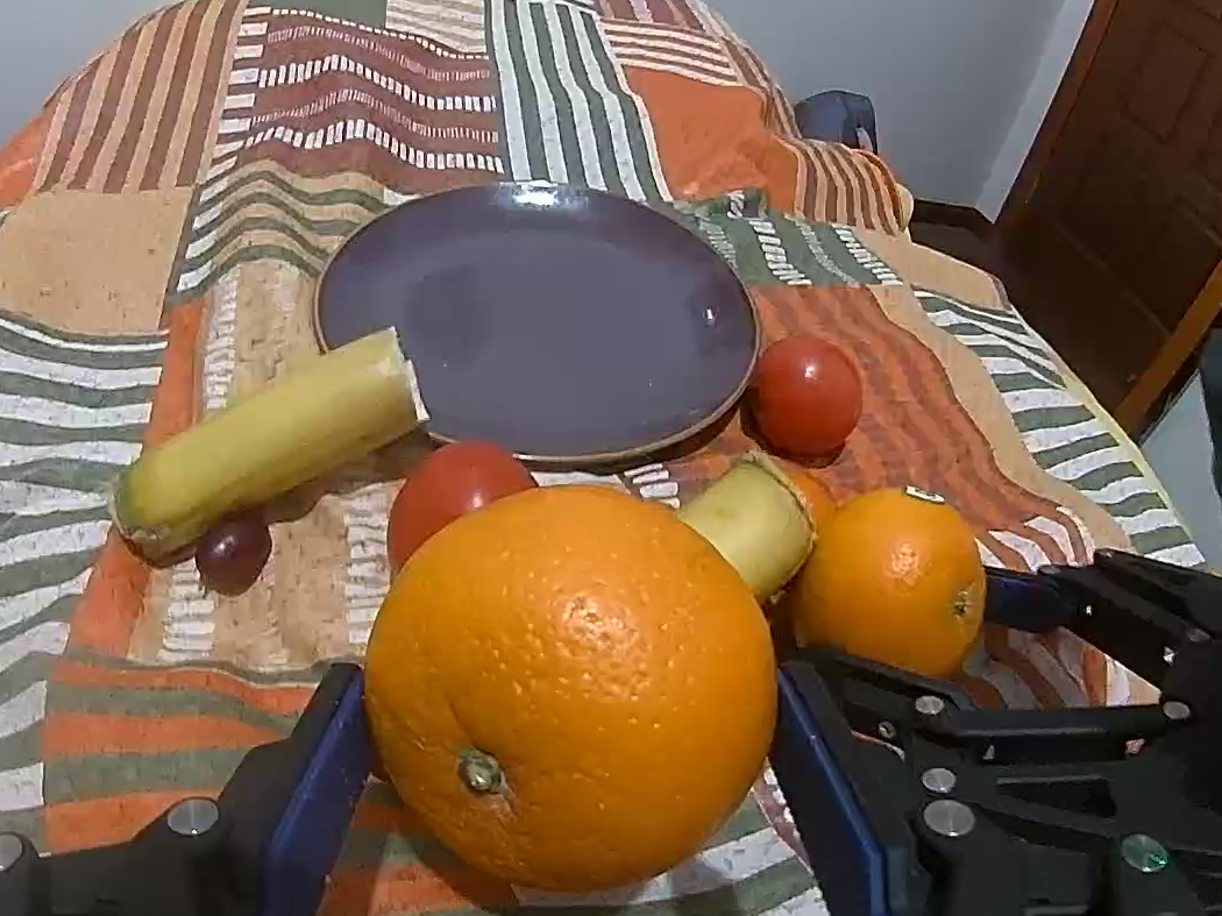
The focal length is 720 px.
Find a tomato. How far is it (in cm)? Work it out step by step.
Position in the image: (459, 477)
Opposite edges: (387, 529), (509, 453)
Size in pixels = √((509 − 387)² + (529 − 453)²) = 144 px
Real size ≈ 4.0 cm
Depth = focal length × real size / size in pixels = 720 × 4.0 / 144 = 20.0 cm
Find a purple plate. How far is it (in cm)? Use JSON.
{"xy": [562, 325], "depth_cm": 30.8}
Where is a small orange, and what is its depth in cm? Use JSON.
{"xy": [569, 666], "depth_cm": 9.2}
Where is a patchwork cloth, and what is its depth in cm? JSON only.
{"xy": [20, 672], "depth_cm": 15.6}
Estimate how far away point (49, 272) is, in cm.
27.5
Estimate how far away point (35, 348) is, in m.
0.247
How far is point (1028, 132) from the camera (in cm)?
166.8
